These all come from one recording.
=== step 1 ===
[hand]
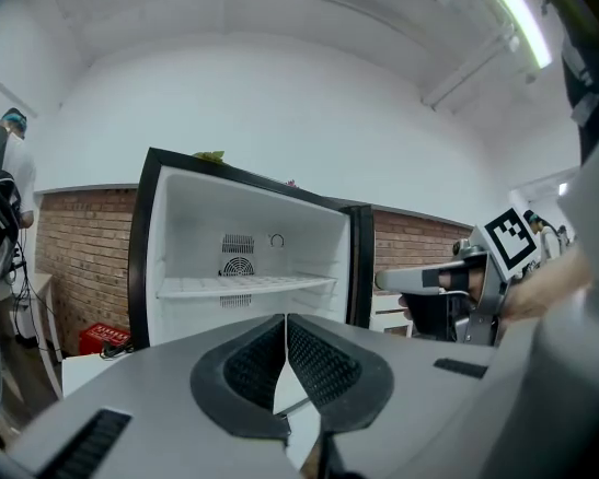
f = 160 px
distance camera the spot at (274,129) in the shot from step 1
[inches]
33.3 in

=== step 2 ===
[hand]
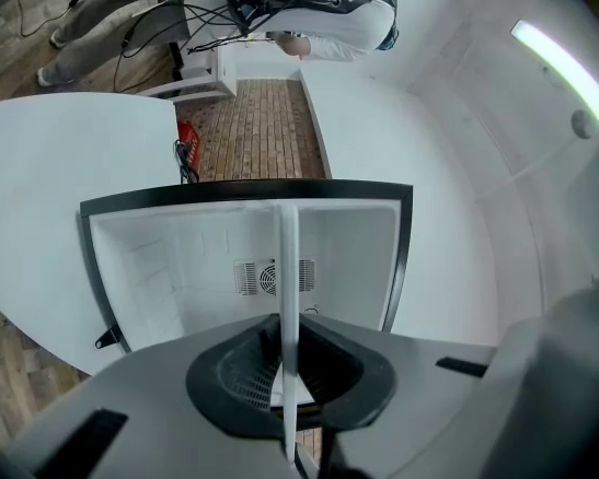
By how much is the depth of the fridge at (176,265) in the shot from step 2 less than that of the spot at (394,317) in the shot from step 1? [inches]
28.3 in

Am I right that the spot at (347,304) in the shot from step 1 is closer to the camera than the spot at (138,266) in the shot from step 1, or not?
No

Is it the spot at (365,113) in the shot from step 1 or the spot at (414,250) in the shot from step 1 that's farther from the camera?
The spot at (414,250) in the shot from step 1

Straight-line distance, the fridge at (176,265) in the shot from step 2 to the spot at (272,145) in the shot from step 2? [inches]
43.9 in

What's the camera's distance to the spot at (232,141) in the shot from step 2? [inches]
42.3 in

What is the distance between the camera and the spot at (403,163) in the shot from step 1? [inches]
42.1 in

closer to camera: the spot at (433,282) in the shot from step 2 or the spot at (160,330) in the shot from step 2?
The spot at (160,330) in the shot from step 2

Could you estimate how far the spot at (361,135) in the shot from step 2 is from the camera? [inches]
44.6 in

